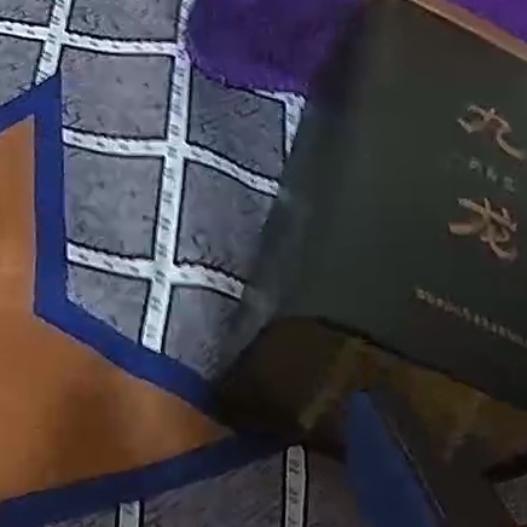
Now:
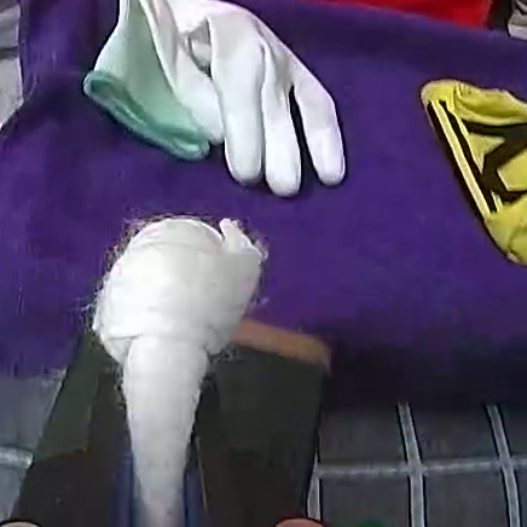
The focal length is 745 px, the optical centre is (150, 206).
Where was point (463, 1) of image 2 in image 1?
out of view
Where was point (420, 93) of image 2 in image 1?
out of view
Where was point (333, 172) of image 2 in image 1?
out of view
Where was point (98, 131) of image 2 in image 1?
out of view
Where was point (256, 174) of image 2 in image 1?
out of view
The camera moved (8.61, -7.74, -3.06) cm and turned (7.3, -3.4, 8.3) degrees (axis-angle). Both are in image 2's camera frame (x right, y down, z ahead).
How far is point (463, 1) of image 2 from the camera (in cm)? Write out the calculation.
In image 1: out of view, so can't triangulate
Estimated depth ≈ 39.6 cm
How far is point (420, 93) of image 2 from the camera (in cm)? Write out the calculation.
In image 1: out of view, so can't triangulate
Estimated depth ≈ 38.5 cm
